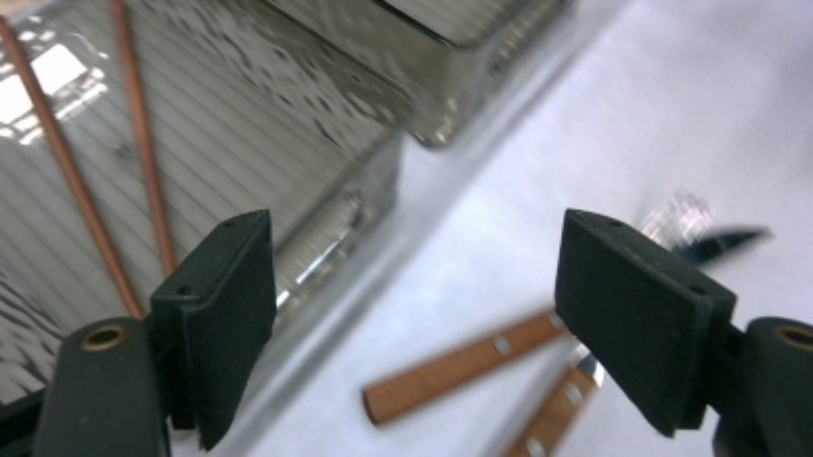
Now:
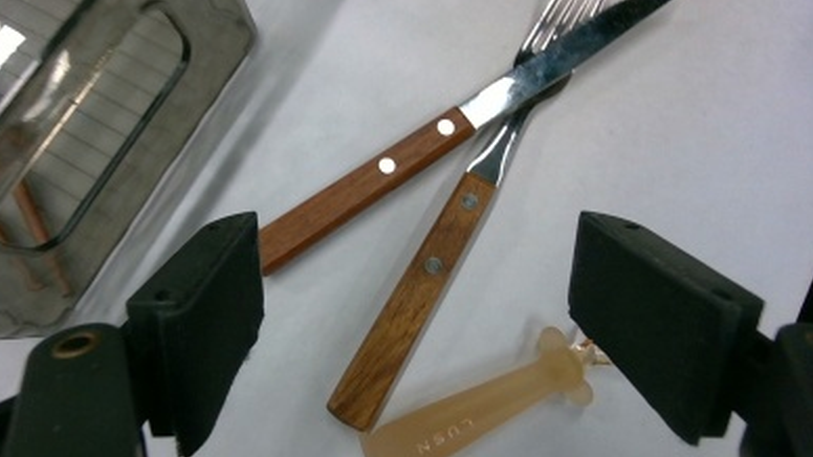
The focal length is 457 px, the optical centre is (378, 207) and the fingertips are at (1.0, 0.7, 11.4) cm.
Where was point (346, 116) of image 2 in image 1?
[464, 286]
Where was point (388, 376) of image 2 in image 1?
out of view
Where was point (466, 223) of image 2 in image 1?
[566, 413]
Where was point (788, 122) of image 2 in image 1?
out of view
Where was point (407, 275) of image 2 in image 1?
[509, 451]
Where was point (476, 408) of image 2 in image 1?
out of view
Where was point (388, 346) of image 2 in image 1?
out of view
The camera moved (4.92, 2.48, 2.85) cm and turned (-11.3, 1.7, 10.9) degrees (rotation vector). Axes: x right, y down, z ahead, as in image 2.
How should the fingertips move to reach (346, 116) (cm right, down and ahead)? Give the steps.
Same point in image 1: (464, 286)
Lens distortion: small
Corrected for the turn = (464, 286) rotated by (11.3, -1.7, -10.9) degrees = (454, 179)
Shift in x = 454 - 346 = 108 px
Pixels from centre = 454 - 378 = 76 px
Depth = (focal length * move right - pixels from centre * move ahead) / shift = (457 * 4.92 - 76 * 2.85) / 108 = (2248.44 - 216.6) / 108 = 2031.84 / 108 = 18.8 cm
Right of the camera = (x - centre x) * depth / focal length = (346 - 378) * 18.8 / 457 = -1.3 cm
Down from the camera = (y - centre y) * depth / focal length = (116 - 207) * 18.8 / 457 = -3.7 cm
From the fingertips = (right, down, depth) - fingertips = (-1.3, -3.7, 18.8) - (1.0, 0.7, 11.4) = (-2.3, -4.4, 7.4) cm
Between the fingers? no
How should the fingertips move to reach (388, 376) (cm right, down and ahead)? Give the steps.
Same point in image 1: out of view, so can't triangulate
Estimated depth: about 15.5 cm
Right of the camera = (x - centre x) * depth / focal length = (388 - 378) * 15.5 / 457 = 0.3 cm
Down from the camera = (y - centre y) * depth / focal length = (376 - 207) * 15.5 / 457 = 5.7 cm
From the fingertips = (right, down, depth) - fingertips = (0.3, 5.7, 15.5) - (1.0, 0.7, 11.4) = (-0.7, 5.0, 4.1) cm
Between the fingers? no
